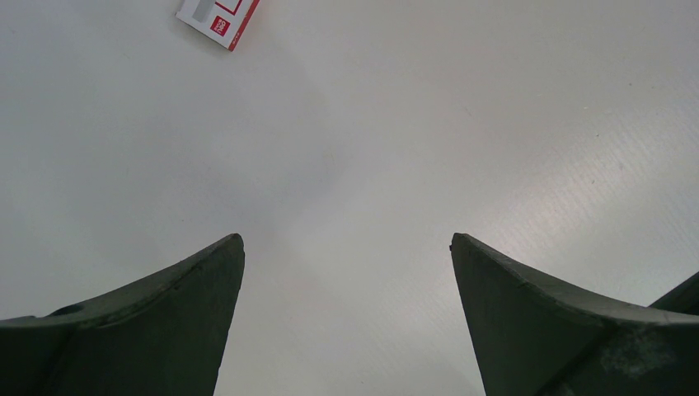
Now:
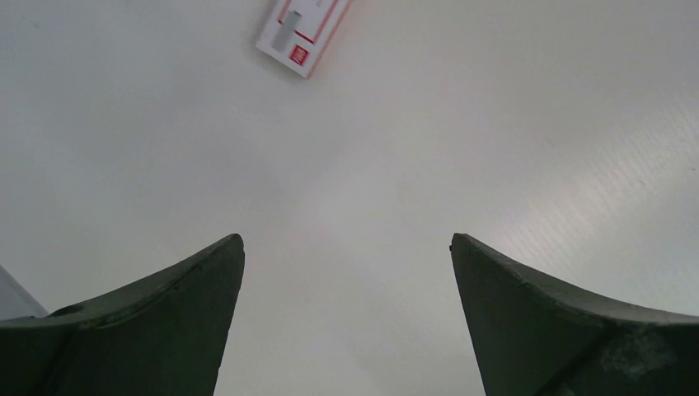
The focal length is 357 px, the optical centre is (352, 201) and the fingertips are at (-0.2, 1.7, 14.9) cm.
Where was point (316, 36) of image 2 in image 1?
[236, 7]
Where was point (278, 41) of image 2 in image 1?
[199, 12]
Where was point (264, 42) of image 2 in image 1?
[185, 13]
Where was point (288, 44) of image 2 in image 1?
[209, 14]
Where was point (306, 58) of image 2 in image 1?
[227, 29]
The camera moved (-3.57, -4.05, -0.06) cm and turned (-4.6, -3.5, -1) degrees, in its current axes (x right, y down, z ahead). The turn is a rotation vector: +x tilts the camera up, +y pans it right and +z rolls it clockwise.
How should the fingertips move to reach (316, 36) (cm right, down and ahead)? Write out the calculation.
Match in image 1: (236, 7)
Lens distortion: small
Without the rotation = (236, 7) rotated by (4.6, 3.5, 1) degrees = (258, -30)
Shift in y = -30 - 36 = -66 px
Pixels from centre = -30 - 201 = -231 px
Depth = (focal length * move down - pixels from centre * move ahead) / shift = (357 * (-4.05) - (-231) * (-0.06)) / (-66) = (-1445.85 - 13.86) / (-66) = -1459.71 / (-66) = 22.1 cm
Right of the camera = (x - centre x) * depth / focal length = (316 - 352) * 22.1 / 357 = -2.2 cm
Down from the camera = (y - centre y) * depth / focal length = (36 - 201) * 22.1 / 357 = -10.2 cm
Offset = (right, down, depth) - fingertips = (-2.2, -10.2, 22.1) - (-0.2, 1.7, 14.9) = (-2.0, -11.9, 7.2) cm
Would closing now pinch that exact spot? no
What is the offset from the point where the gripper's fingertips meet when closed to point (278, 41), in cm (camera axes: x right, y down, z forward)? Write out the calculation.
Match in image 1: (199, 12)
Lens distortion: small
Without the rotation = (199, 12) rotated by (4.6, 3.5, 1) degrees = (221, -24)
Shift in y = -24 - 41 = -65 px
Pixels from centre = -24 - 201 = -225 px
Depth = (focal length * move down - pixels from centre * move ahead) / shift = (357 * (-4.05) - (-225) * (-0.06)) / (-65) = (-1445.85 - 13.5) / (-65) = -1459.35 / (-65) = 22.5 cm
Right of the camera = (x - centre x) * depth / focal length = (278 - 352) * 22.5 / 357 = -4.7 cm
Down from the camera = (y - centre y) * depth / focal length = (41 - 201) * 22.5 / 357 = -10.1 cm
Offset = (right, down, depth) - fingertips = (-4.7, -10.1, 22.5) - (-0.2, 1.7, 14.9) = (-4.5, -11.8, 7.6) cm
Would closing now pinch that exact spot? no
